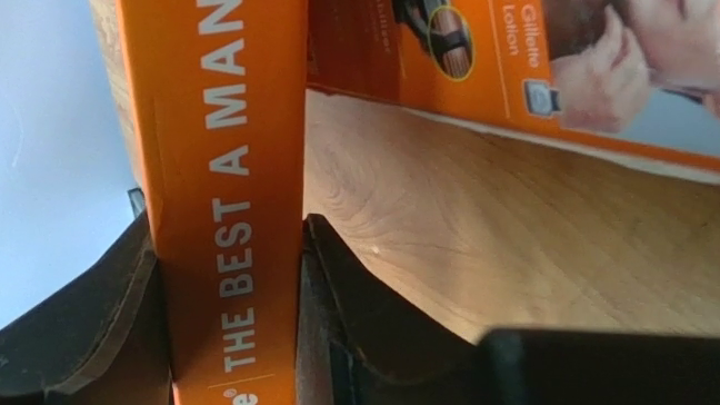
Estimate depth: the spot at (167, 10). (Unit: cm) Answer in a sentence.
The depth of the spot at (167, 10) is 8.4 centimetres.
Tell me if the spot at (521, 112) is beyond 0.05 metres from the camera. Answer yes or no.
Yes
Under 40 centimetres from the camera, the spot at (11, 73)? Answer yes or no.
No
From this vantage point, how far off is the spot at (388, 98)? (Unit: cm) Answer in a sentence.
The camera sees the spot at (388, 98) at a depth of 11.8 centimetres.
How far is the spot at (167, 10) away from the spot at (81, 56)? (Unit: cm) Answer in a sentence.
Measured in 3D, the distance from the spot at (167, 10) to the spot at (81, 56) is 70.8 centimetres.
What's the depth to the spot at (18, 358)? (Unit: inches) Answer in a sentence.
The spot at (18, 358) has a depth from the camera of 2.8 inches.
